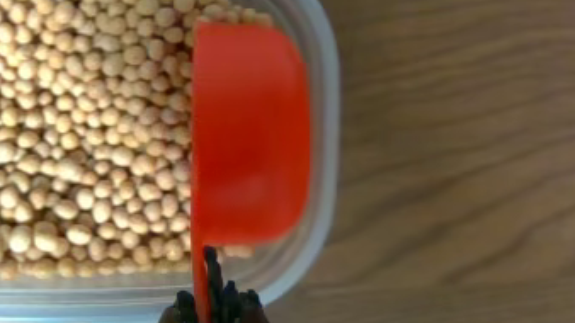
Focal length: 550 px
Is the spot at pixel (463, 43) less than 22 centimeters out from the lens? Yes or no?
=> no
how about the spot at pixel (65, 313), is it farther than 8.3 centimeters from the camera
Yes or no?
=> yes
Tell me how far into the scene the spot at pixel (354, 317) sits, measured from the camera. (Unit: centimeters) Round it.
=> 27 centimeters or so.
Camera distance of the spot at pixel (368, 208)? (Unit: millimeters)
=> The camera is 266 millimeters from the spot at pixel (368, 208).
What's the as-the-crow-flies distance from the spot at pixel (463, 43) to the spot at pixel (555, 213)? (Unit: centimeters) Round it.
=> About 10 centimeters, straight-line.
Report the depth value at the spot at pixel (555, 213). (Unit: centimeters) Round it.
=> Depth: 30 centimeters.
